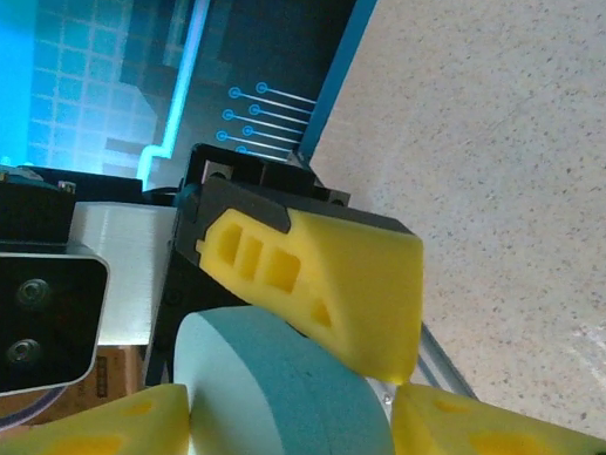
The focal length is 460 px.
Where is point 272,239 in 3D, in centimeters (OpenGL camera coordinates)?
(-0.7, -0.3, -10.4)

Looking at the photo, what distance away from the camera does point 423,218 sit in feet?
1.597

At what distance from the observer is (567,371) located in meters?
0.333

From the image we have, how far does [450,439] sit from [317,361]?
0.026 metres

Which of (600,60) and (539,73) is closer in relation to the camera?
(600,60)

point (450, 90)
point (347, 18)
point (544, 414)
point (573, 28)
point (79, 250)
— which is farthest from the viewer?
point (347, 18)

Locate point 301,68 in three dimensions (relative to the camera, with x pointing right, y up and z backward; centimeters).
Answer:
(-0.2, 24.9, -72.4)

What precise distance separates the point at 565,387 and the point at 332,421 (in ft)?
1.073

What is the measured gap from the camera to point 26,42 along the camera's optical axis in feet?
1.912

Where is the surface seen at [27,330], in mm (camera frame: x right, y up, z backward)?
(-76, -28, -123)

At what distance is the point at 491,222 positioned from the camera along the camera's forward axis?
1.342 ft

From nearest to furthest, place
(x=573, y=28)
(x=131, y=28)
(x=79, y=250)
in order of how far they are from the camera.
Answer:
(x=79, y=250), (x=573, y=28), (x=131, y=28)

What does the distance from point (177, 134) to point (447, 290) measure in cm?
48.1

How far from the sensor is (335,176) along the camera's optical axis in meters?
0.658

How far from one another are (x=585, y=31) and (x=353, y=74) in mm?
332

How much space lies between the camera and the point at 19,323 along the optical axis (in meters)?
0.121

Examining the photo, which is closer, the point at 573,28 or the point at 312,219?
the point at 312,219

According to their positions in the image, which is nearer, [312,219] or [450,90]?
[312,219]

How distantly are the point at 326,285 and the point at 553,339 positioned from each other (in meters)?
0.320

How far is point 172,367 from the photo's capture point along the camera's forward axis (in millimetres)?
153

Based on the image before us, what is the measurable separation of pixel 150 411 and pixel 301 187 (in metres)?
0.097

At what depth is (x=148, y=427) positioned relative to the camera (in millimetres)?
69

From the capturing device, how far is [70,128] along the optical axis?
660 millimetres
